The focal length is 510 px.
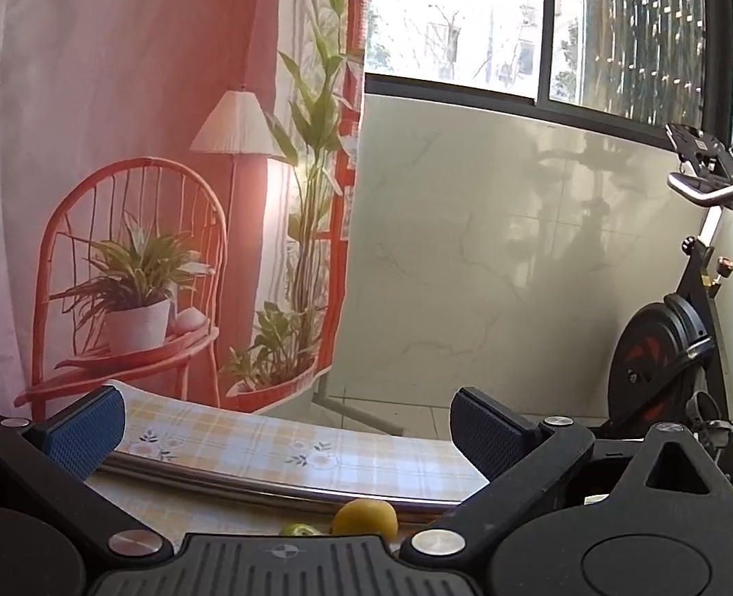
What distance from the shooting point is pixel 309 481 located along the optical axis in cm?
56.6

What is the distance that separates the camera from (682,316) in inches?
49.21

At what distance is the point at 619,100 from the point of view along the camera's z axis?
5.420 feet

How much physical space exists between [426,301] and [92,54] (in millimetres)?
1234

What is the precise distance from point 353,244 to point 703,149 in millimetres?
1117

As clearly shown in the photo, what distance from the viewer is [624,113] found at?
5.465 feet

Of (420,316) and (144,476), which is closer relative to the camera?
(144,476)

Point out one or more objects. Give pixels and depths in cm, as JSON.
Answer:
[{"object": "yellow fruit", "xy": [364, 517], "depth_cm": 45.4}, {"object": "printed backdrop", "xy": [56, 78], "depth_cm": 56.4}]

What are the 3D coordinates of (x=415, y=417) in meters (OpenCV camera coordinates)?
(0.169, 0.394, 1.675)

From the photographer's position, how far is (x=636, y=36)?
1.58m

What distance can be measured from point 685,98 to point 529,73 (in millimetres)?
725

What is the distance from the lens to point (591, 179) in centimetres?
156.0

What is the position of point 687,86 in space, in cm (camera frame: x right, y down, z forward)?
(130.2, -78.5, 160.7)

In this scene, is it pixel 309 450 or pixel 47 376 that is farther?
pixel 47 376

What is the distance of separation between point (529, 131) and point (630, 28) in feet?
2.33

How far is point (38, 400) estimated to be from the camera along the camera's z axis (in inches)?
26.48

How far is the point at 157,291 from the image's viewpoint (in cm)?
84.6

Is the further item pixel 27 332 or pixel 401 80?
pixel 401 80
